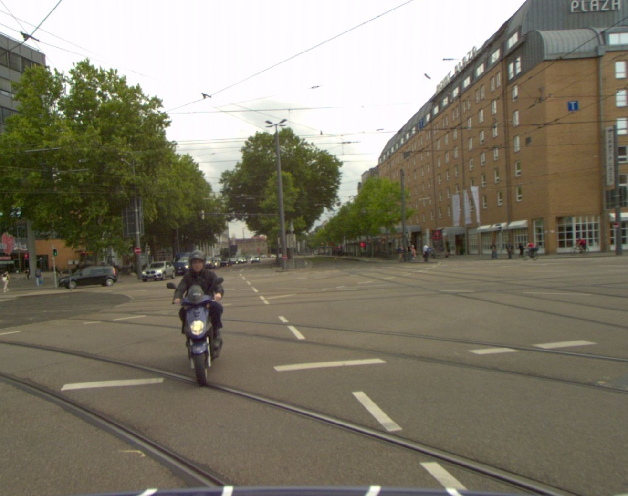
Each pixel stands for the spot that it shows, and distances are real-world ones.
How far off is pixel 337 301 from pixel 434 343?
7420 millimetres

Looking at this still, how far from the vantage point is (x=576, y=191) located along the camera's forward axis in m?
49.5

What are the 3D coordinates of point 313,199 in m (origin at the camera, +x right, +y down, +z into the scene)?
(-0.93, -7.40, 68.48)

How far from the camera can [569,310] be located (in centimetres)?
1234

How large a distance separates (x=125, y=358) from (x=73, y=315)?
771 centimetres

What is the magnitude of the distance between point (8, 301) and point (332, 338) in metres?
19.4

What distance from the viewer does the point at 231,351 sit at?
799 cm

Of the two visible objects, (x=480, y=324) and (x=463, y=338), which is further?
(x=480, y=324)

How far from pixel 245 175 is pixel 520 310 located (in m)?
52.8

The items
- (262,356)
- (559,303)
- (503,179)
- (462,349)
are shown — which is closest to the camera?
(262,356)

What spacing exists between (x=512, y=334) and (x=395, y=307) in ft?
15.1

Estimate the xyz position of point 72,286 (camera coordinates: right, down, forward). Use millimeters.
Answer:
(-17099, 2689, 27744)

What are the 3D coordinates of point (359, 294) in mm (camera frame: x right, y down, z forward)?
(1577, 1885, 17937)

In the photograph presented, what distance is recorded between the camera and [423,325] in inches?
410

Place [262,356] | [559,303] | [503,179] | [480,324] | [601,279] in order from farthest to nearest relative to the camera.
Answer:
[503,179], [601,279], [559,303], [480,324], [262,356]

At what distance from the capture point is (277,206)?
51.9 meters

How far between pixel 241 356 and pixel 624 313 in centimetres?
924

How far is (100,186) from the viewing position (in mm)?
36378

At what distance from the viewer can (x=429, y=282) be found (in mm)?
22474

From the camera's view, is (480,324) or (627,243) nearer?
(480,324)

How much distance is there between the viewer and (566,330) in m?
9.66

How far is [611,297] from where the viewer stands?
1451 cm

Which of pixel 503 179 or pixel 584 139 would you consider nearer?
pixel 584 139
